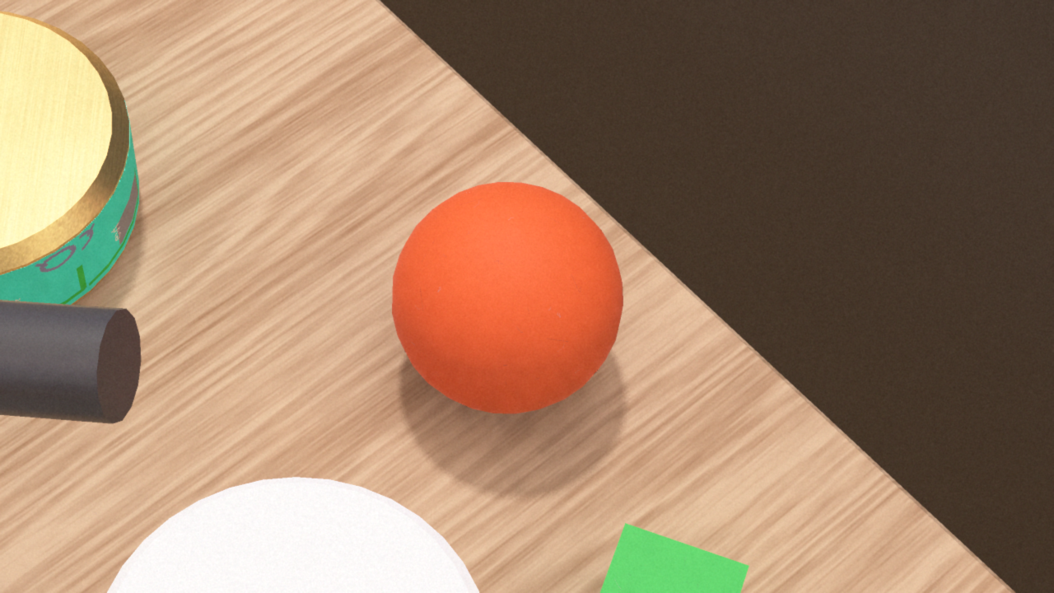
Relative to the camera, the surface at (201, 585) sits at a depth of 33 cm.
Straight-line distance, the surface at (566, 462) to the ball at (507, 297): 6 cm.
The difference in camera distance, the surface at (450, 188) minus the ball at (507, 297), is 8 cm.
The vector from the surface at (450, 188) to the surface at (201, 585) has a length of 25 cm.
